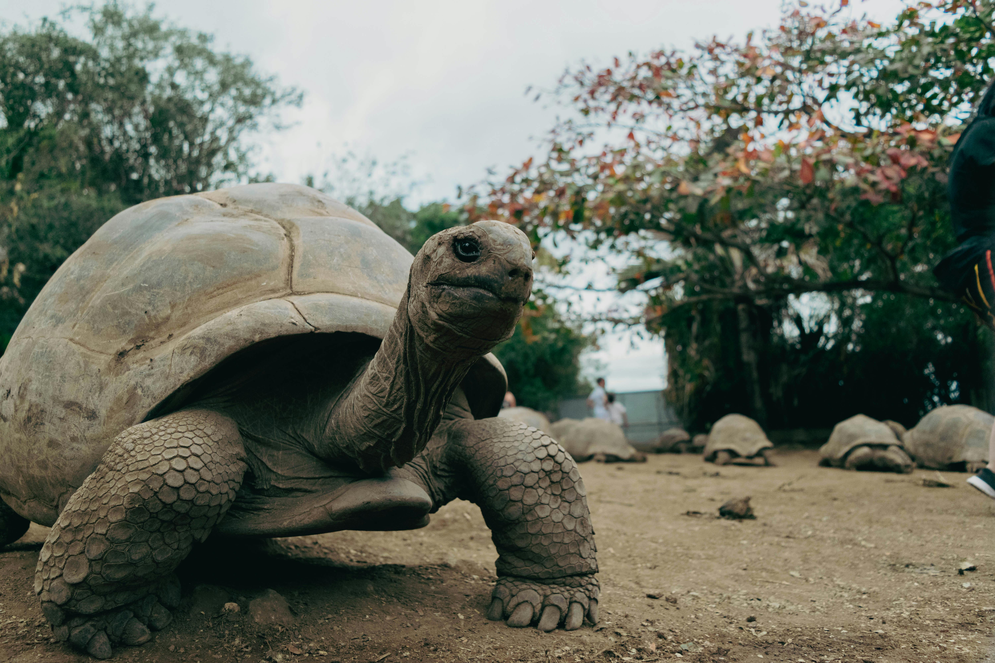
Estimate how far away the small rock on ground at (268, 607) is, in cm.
182.5
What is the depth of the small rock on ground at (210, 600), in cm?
187.6
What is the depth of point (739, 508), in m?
3.69
